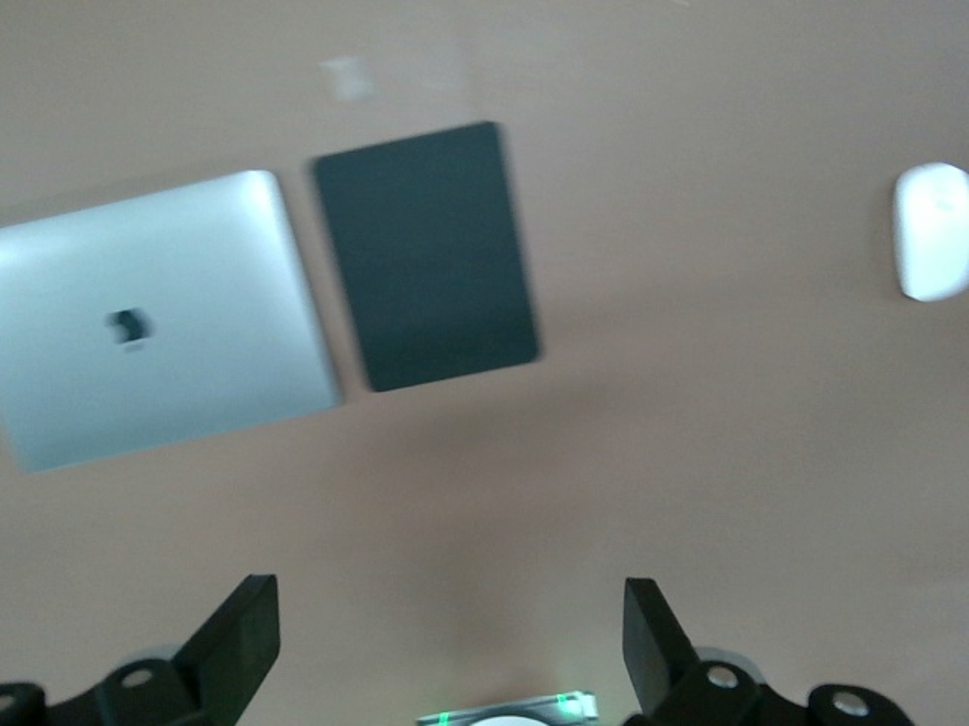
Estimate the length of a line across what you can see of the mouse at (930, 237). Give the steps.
Real size ~ 11.7 cm
Edges: (930, 164), (930, 301)
Size in pixels = 301 - 164 = 137 px
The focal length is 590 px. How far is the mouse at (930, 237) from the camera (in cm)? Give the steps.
Depth = focal length * real size / size in pixels = 590 * 11.7 / 137 = 50.4 cm
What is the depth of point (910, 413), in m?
0.555
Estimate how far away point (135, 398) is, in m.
0.519
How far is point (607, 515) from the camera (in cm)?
57.7
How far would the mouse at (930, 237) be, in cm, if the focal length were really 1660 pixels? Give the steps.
Depth = focal length * real size / size in pixels = 1660 * 11.7 / 137 = 141.8 cm
